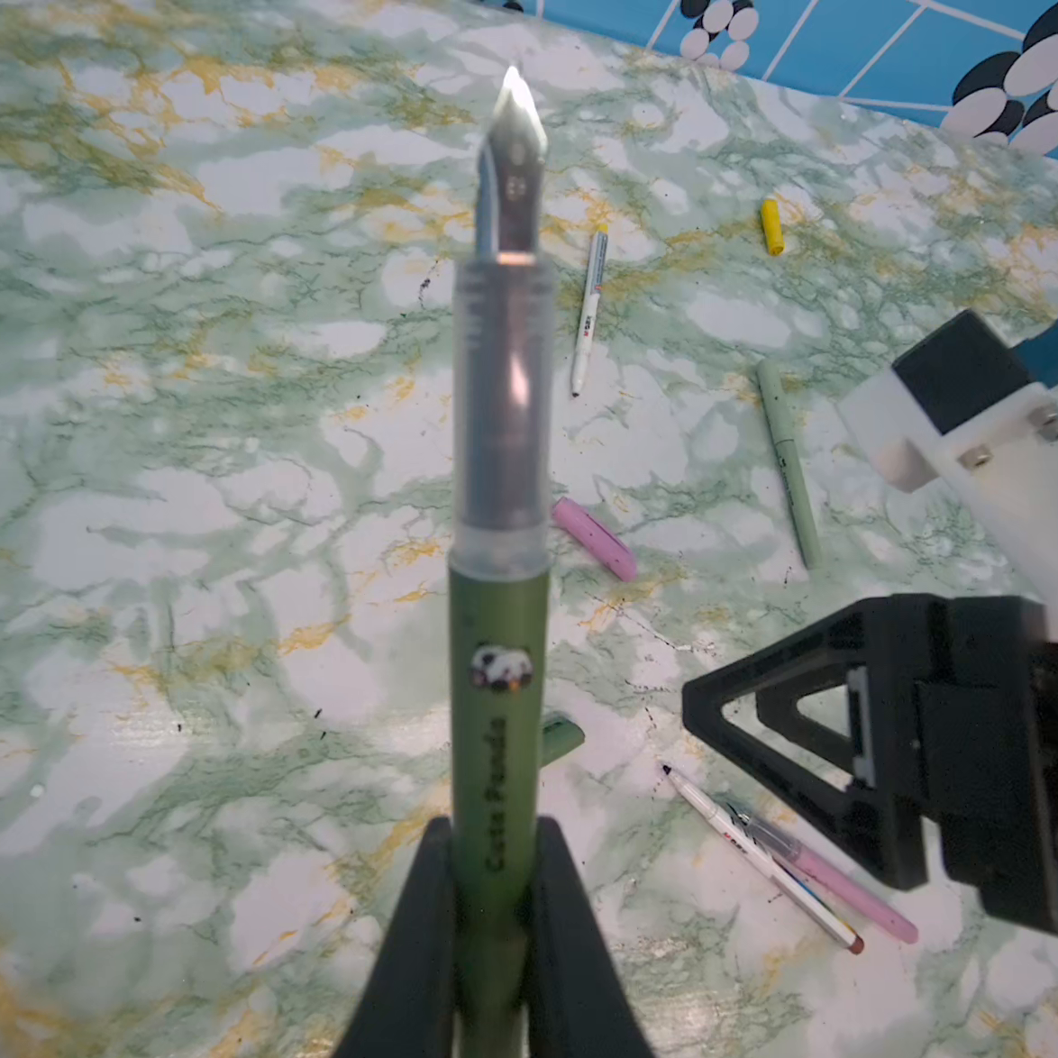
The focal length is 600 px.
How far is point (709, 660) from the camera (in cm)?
35.0
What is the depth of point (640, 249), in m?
0.436
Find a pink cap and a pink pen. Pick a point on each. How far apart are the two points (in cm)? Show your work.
Pink cap: at (574, 520), depth ≈ 34.4 cm
Pink pen: at (785, 846), depth ≈ 31.9 cm
Offset across the image ≈ 19.3 cm
Depth offset = 34.4 - 31.9 = 2.5 cm
Total distance = √(offset across the image² + depth offset²) = √(19.3² + 2.5²) = 19.5 cm
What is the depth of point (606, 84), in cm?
48.2
